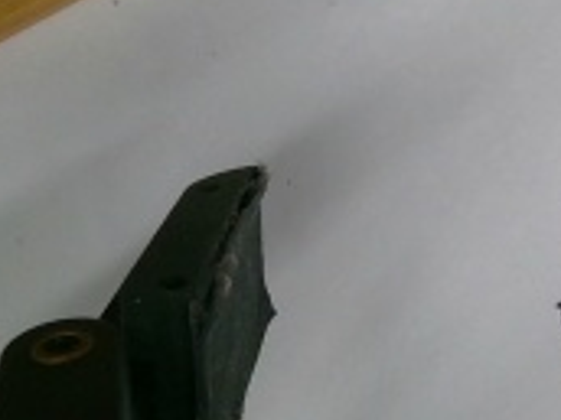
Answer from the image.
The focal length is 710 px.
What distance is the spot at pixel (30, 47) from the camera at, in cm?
Roughly 18.1 cm.
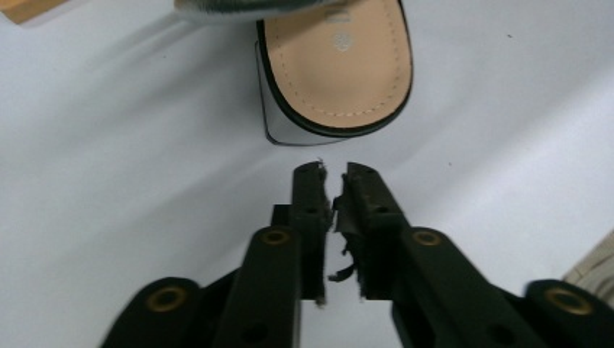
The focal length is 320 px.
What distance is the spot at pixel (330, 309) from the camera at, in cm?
Roughly 15.0 cm.
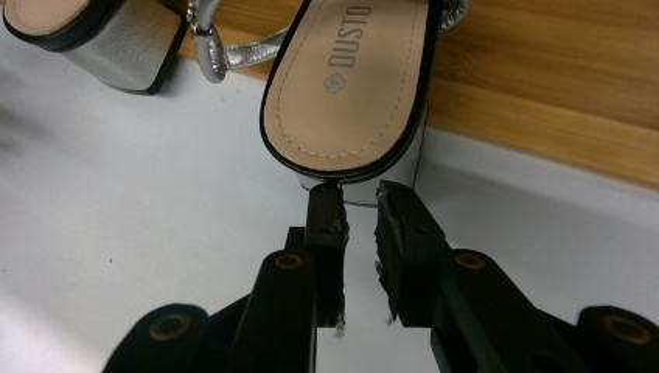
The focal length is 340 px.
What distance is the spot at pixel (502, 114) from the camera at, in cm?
Roughly 14.1 cm.
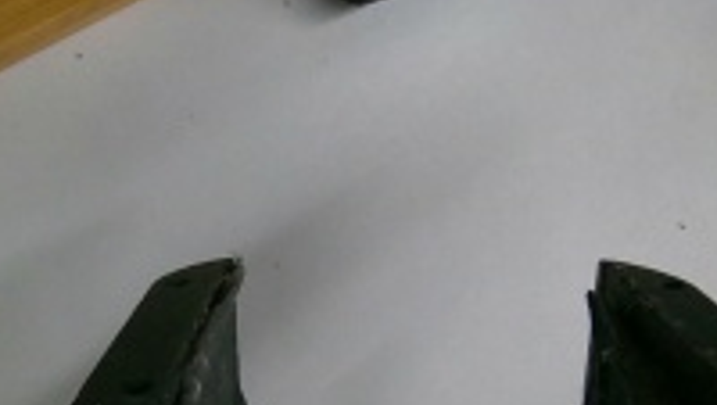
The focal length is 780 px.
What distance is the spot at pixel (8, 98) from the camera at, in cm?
Roughly 17.0 cm.
